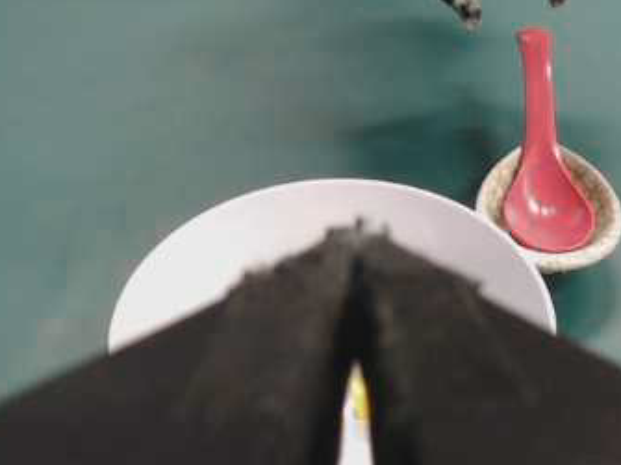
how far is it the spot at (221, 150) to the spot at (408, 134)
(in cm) 7.9
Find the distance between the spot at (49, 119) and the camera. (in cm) 51.4
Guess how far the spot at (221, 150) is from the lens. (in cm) 49.2
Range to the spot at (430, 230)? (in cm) 39.6
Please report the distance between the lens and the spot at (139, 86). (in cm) 53.1
